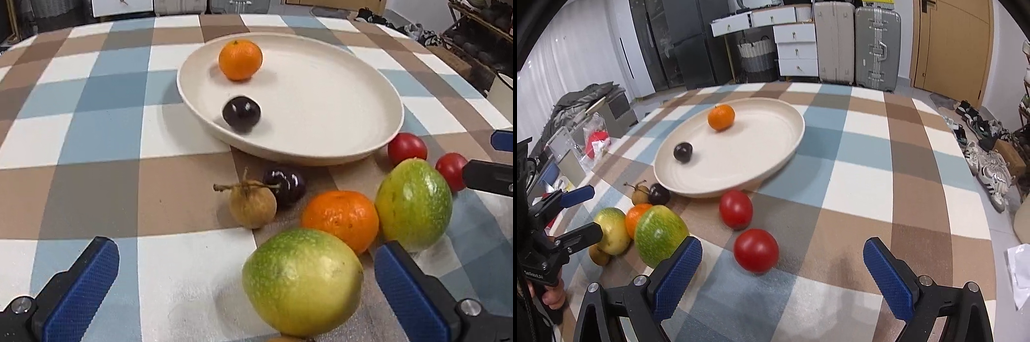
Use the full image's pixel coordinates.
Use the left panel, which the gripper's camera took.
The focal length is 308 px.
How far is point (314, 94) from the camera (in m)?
0.321
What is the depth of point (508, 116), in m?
1.033
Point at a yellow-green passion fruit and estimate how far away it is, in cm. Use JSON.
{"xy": [303, 282], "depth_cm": 12.1}
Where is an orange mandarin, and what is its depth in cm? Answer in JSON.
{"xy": [240, 59], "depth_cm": 29.7}
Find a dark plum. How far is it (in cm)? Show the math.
Location: (241, 114)
Edges: (228, 101), (254, 125)
Span in pixels = sqrt((254 - 228)**2 + (125 - 101)**2) = 35 px
True span ~ 2.9 cm
Distance = focal length * true span / span in pixels = 308 * 2.9 / 35 = 25.5 cm
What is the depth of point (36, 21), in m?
1.507
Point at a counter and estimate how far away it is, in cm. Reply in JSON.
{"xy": [5, 148], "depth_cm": 22.3}
